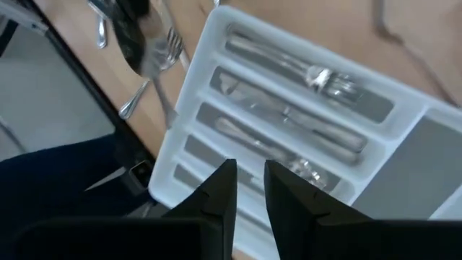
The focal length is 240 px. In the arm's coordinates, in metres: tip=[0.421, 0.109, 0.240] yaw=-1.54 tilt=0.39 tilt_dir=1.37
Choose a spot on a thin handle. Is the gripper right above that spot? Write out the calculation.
Thin handle: at (127, 108)
Spot straight below the gripper: (298, 103)
Gap right in the image ≈ -0.293 m
Gap up in the image ≈ -0.030 m
Image right, in the arm's axes = (cos(yaw), sin(yaw)) = (cos(-1.54), sin(-1.54)) = (0.031, -1.000)
Image up, in the arm's axes = (-sin(yaw), cos(yaw)) = (1.000, 0.031)
Move = gap right × image right + gap up × image up = -0.293 × (0.031, -1.000) + (-0.030) × (1.000, 0.031) = (-0.039, 0.292) m
Goal = tip + move = (0.421, 0.109) + (-0.039, 0.292) = (0.382, 0.401) m
Length of the move = √((-0.039)² + 0.292²) = 0.295 m
Lined up (within 0.02 m)? 0.295 ≥ 0.02, so no
